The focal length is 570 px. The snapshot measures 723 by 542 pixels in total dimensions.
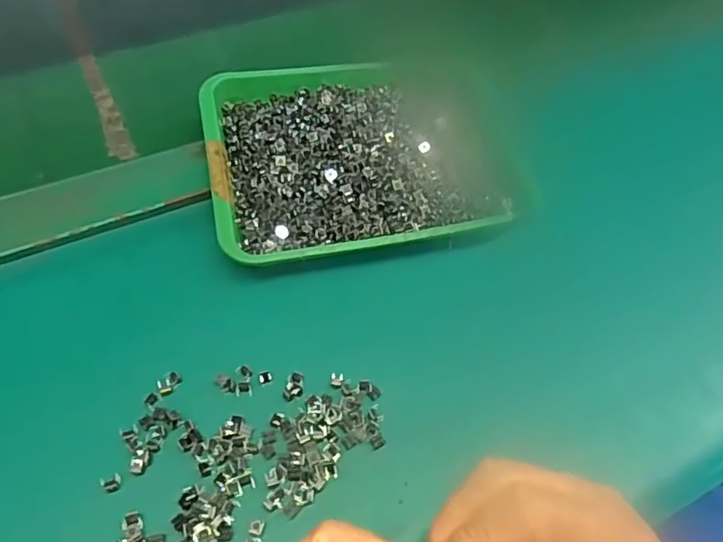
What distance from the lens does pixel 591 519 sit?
0.188 metres

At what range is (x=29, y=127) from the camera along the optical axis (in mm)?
433

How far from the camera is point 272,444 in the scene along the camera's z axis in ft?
0.976

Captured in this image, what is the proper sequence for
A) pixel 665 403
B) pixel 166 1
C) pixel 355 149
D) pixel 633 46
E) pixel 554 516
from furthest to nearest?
pixel 633 46 > pixel 166 1 > pixel 355 149 > pixel 665 403 > pixel 554 516

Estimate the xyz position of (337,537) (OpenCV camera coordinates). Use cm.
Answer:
(-0.9, 9.8, 21.1)

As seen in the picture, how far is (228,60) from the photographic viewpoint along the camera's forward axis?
0.489m

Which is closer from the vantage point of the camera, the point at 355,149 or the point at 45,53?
the point at 355,149

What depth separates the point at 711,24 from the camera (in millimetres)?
694

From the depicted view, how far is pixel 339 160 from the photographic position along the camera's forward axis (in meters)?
0.388

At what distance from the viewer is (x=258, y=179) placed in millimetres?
383

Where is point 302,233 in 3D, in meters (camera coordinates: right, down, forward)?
(-0.037, -0.024, 0.365)

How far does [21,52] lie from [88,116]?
0.108 meters

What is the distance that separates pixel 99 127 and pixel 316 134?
0.175m

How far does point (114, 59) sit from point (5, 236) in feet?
0.667

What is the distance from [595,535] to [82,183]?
369 millimetres

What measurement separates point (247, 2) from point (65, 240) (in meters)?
0.306

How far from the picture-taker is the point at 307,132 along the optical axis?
0.402 m

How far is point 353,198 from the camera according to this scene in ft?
1.226

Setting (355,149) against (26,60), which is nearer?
(355,149)

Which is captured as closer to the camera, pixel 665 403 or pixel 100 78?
pixel 665 403

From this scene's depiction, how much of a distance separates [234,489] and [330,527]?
0.283 feet

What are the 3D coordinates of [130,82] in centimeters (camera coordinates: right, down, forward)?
(-18.9, -15.4, 47.0)

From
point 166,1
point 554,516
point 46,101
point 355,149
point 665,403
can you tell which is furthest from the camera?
point 166,1
